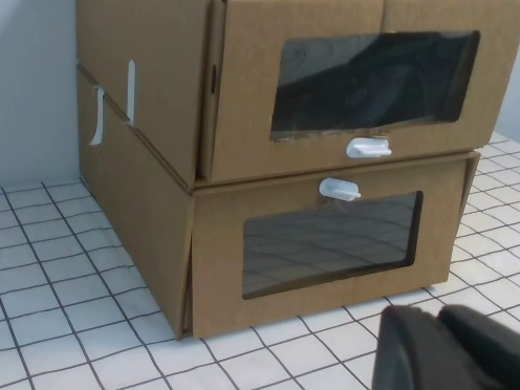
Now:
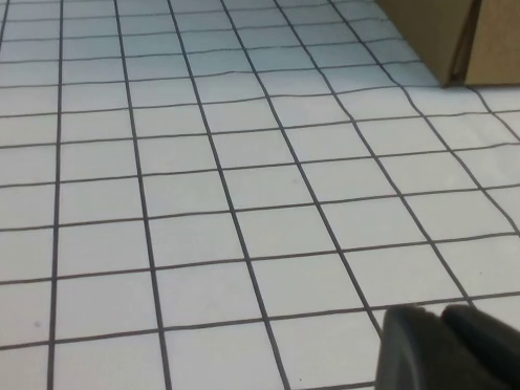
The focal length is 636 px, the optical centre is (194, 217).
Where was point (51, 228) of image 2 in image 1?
out of view
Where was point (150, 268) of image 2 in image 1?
out of view
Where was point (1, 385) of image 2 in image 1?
out of view
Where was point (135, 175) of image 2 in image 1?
out of view
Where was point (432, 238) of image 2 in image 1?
out of view
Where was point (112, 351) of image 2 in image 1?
out of view
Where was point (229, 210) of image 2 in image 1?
out of view
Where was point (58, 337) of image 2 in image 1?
out of view
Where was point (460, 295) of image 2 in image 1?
out of view
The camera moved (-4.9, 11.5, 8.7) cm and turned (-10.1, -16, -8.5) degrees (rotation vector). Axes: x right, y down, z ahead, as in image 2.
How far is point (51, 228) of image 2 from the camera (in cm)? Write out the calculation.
In image 1: out of view, so can't triangulate
Depth ~ 36.9 cm
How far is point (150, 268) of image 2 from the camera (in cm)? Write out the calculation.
In image 1: out of view, so can't triangulate
Depth ~ 34.0 cm
